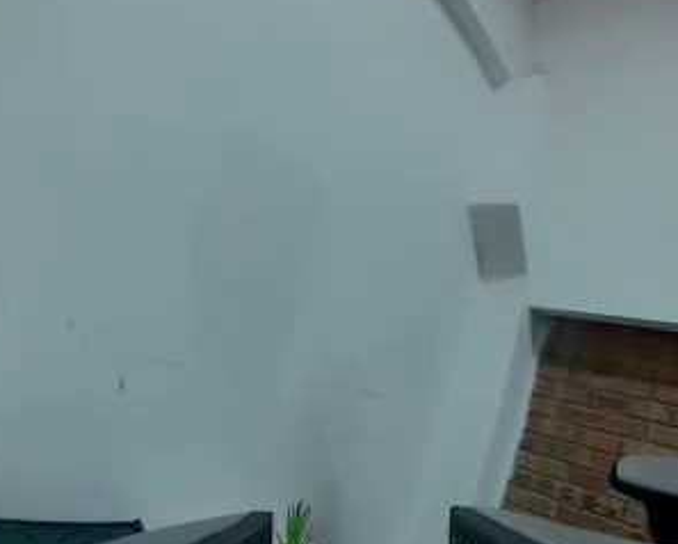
sensor-to-surface at (574, 508) distance ... 73 centimetres
the surface at (475, 382) camera distance ... 92 centimetres
distance camera to the surface at (624, 380) ... 80 centimetres
the surface at (352, 126) / the surface at (544, 248) distance ... 71 centimetres
the surface at (352, 126) observed depth ... 67 centimetres
the surface at (535, 163) depth (from camera) ... 97 centimetres
depth of the surface at (544, 248) ... 98 centimetres
the surface at (375, 492) distance from lens ... 72 centimetres
